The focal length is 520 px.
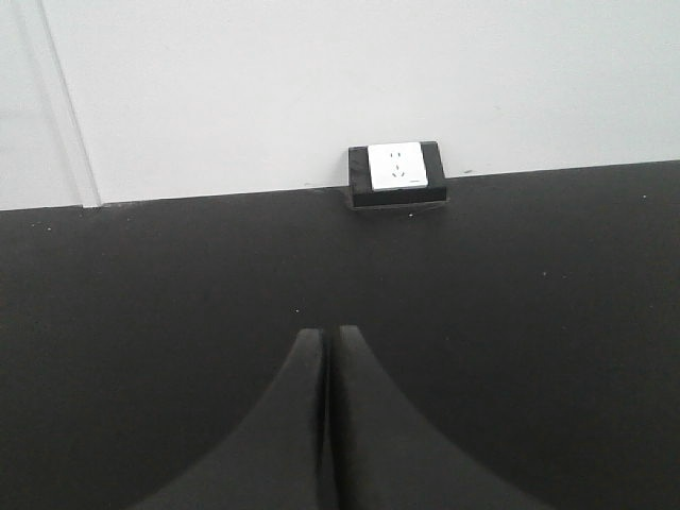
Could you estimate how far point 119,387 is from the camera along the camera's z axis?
1.614ft

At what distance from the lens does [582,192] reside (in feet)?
2.60

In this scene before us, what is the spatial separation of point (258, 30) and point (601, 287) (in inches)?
22.15

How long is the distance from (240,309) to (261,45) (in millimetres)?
403

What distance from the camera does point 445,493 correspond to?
2.32 inches

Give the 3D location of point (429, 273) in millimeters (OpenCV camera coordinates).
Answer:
(123, 50, 628)

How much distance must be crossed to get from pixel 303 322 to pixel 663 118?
2.269ft

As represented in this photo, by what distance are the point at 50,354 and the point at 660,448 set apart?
21.90 inches

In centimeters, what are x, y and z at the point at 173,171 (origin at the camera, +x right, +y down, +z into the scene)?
(-25.1, -9.9, 85.8)

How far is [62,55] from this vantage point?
76.3 cm

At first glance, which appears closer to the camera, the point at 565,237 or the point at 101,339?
the point at 101,339

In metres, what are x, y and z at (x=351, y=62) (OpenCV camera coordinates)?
(0.036, -0.254, 0.784)

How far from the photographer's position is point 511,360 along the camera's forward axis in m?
0.49

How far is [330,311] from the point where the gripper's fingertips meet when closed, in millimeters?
457

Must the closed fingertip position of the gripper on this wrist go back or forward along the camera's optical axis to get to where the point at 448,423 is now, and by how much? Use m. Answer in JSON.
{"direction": "forward", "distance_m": 0.311}

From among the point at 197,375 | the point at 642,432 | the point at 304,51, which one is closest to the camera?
the point at 642,432

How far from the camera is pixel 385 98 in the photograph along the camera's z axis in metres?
0.81

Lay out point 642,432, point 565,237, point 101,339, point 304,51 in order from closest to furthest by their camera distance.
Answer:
point 642,432, point 101,339, point 565,237, point 304,51

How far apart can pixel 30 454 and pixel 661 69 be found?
94.6 cm

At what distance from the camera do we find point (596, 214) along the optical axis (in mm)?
731

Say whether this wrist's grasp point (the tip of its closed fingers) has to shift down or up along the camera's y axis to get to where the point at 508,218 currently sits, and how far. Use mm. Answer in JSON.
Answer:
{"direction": "up", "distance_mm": 49}

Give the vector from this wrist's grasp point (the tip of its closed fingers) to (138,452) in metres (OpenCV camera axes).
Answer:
(-0.152, 0.148, 0.305)

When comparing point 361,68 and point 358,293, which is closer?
point 358,293

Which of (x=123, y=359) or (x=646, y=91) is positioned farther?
(x=646, y=91)

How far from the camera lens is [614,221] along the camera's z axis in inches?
27.94

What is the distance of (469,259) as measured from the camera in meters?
0.65

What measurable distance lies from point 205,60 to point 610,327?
0.63 metres
